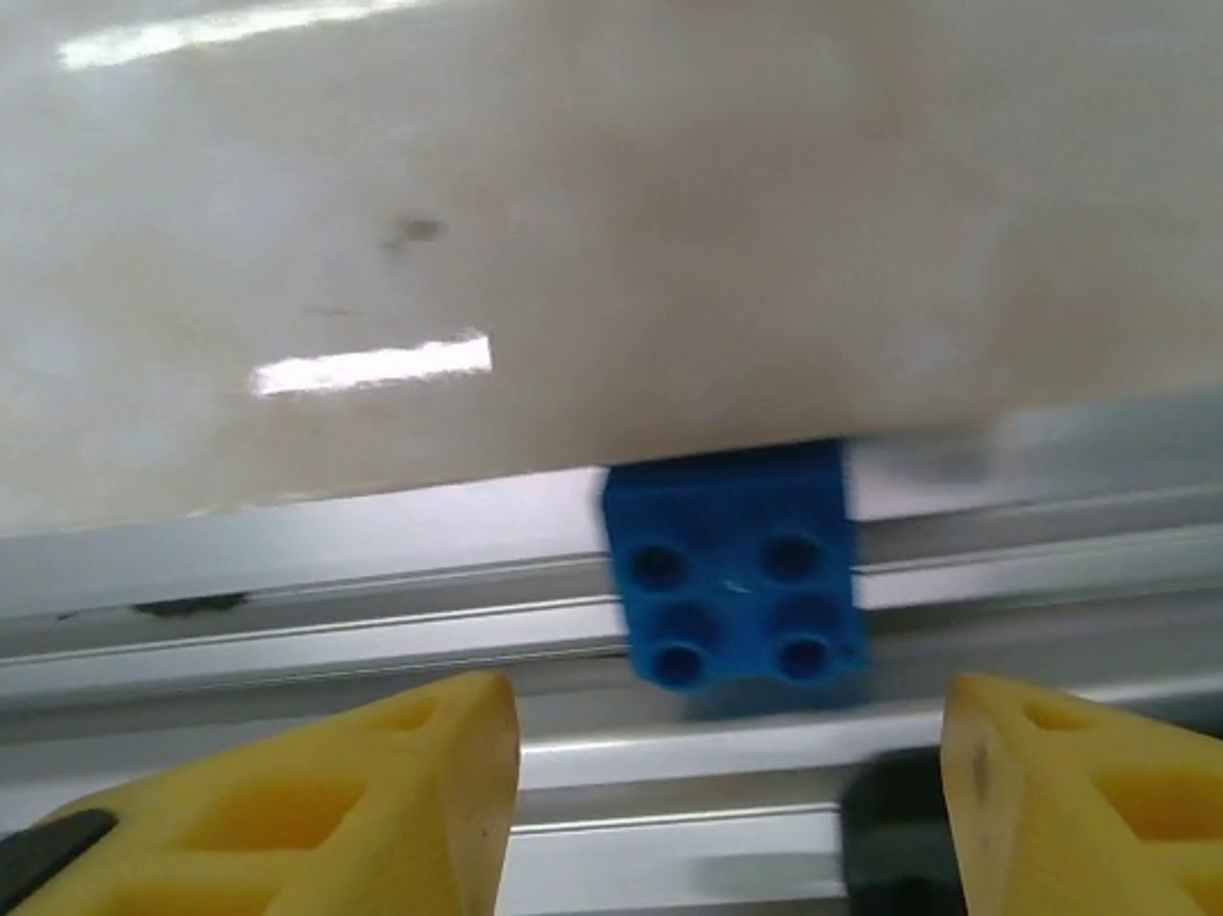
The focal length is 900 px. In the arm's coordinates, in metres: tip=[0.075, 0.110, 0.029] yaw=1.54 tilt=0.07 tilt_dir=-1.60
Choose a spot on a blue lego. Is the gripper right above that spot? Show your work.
Blue lego: at (732, 545)
Going straight down, the gripper lands at: (740, 591)
Error right in the picture ~ 0.000 m
Error up in the picture ~ 0.007 m
Picture right, in the arm's axes = (cos(yaw), sin(yaw)) = (cos(1.54), sin(1.54)) = (0.031, 1.000)
Picture up, in the arm's axes = (-sin(yaw), cos(yaw)) = (-1.000, 0.031)
Move = error right * picture right + error up * picture up = 0.000 * (0.031, 1.000) + 0.007 * (-1.000, 0.031) = (-0.007, 0.000) m
Goal = tip + move = (0.075, 0.110) + (-0.007, 0.000) = (0.068, 0.110) m
Distance to move = sqrt((-0.007)**2 + 0.000**2) = 0.007 m
Lined up (within 0.02 m)? 0.007 < 0.02, so yes
